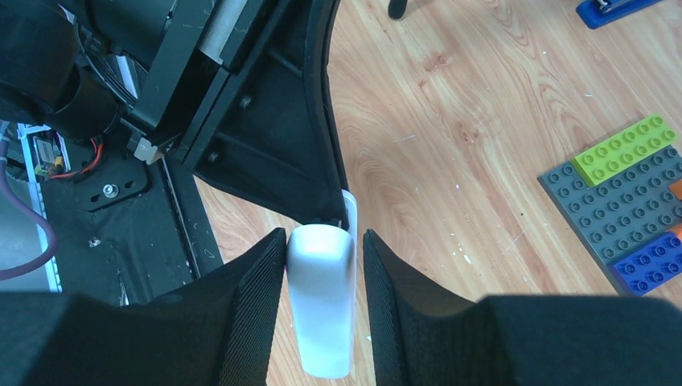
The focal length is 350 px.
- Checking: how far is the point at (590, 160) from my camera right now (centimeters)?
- ~32.0 centimeters
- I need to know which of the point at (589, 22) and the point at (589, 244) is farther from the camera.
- the point at (589, 22)
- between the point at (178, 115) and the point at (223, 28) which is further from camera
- the point at (178, 115)
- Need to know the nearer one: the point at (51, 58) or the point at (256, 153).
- the point at (256, 153)
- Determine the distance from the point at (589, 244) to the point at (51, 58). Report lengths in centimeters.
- ~46.9 centimeters
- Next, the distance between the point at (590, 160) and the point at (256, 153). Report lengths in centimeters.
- ~32.1 centimeters
